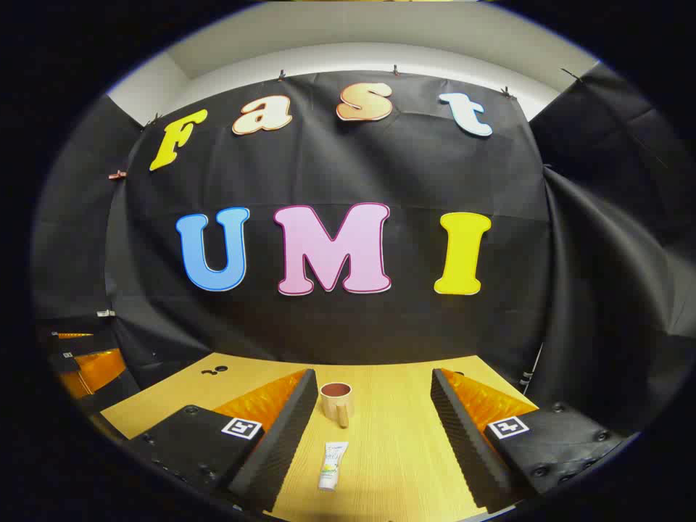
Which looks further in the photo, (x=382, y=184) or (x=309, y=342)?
(x=309, y=342)

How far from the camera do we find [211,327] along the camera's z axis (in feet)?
2.638

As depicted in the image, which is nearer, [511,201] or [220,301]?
[511,201]

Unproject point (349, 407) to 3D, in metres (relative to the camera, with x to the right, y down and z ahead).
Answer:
(-0.008, 0.375, 0.434)

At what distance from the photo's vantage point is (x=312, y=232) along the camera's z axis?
2.330 ft

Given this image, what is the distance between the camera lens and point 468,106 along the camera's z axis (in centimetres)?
64.5

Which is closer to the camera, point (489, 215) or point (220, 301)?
point (489, 215)

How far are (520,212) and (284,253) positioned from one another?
81.7 cm

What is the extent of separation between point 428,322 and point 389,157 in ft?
2.054

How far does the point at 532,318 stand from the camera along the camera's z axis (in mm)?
646

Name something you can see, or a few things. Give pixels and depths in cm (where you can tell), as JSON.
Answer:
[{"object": "tan cup", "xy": [337, 402], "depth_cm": 42.1}, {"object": "white toothpaste tube", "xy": [332, 465]}]

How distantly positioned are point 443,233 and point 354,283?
0.331m

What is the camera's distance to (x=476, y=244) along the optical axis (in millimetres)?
666

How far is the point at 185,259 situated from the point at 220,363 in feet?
1.576

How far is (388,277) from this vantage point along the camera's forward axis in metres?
0.713

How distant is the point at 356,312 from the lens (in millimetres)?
737

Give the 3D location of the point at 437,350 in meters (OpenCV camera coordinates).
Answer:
(0.309, 0.358, 0.725)

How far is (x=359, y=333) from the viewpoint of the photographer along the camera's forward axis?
74.9 cm
